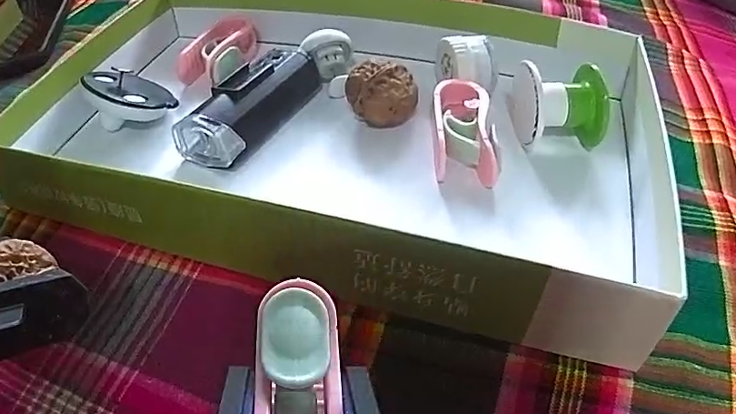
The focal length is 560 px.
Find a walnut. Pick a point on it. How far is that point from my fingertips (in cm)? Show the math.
Where the fingertips would meet: at (294, 399), depth ≈ 12.9 cm
Walnut: at (382, 92), depth ≈ 20.7 cm
Ahead = object depth - fingertip depth = 20.7 - 12.9 = 7.8 cm
Right of the fingertips ≈ 3.5 cm
Down from the fingertips ≈ -9.5 cm
Straight-line distance = √(ahead² + right² + down²) = √(7.8² + 3.5² + (-9.5)²) = 12.8 cm
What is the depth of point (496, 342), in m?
0.15
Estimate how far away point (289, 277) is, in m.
0.17
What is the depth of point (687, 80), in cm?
23.4
